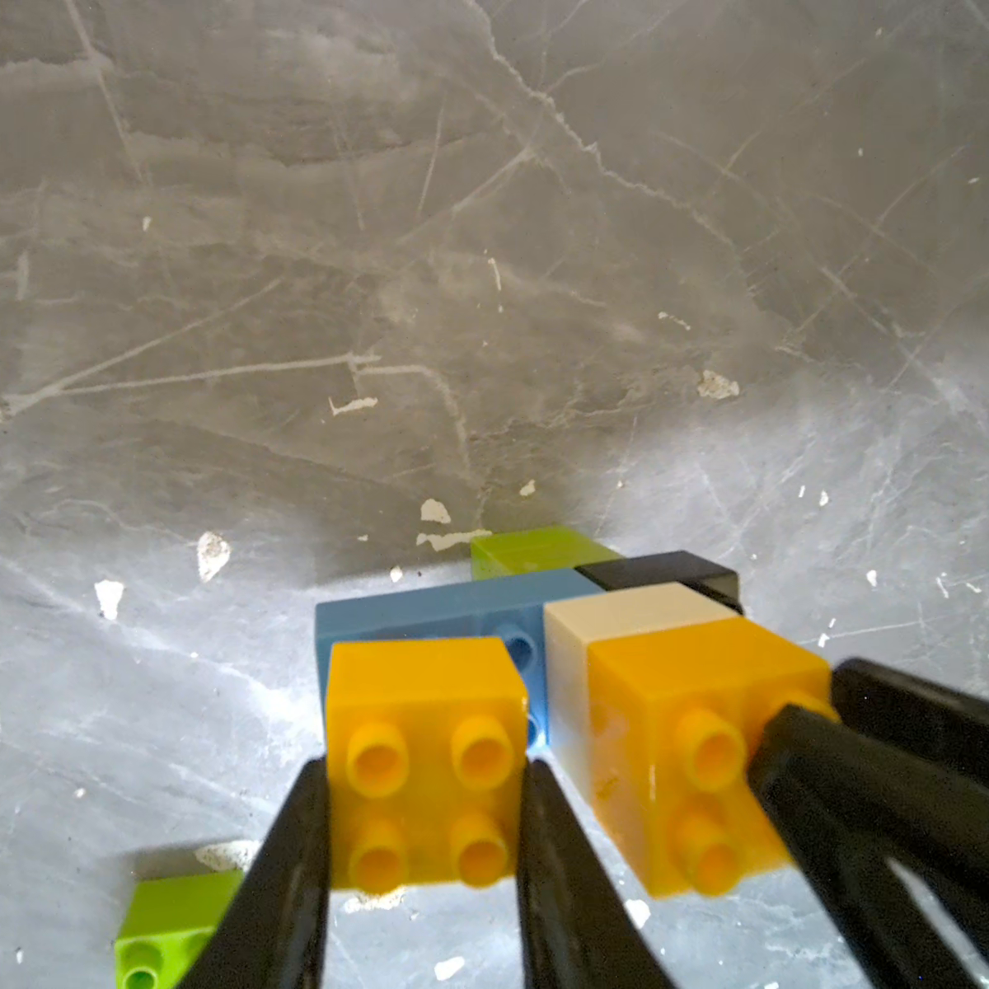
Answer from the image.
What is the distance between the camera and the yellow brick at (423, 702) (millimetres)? 82
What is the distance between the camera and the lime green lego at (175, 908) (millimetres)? 158
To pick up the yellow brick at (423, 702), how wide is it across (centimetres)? 3.0
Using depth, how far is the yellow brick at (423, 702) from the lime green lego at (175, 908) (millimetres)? 133
